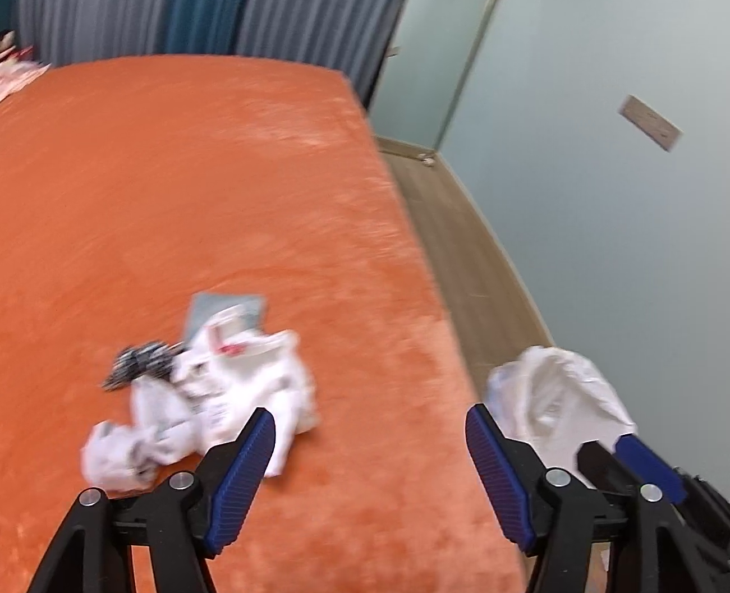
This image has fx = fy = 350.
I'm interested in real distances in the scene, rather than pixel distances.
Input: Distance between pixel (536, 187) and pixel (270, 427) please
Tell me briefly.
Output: Best guess: 146.9cm.
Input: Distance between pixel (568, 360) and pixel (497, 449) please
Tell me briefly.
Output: Best guess: 42.2cm.
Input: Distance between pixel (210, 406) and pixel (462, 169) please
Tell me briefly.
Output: Best guess: 185.2cm.
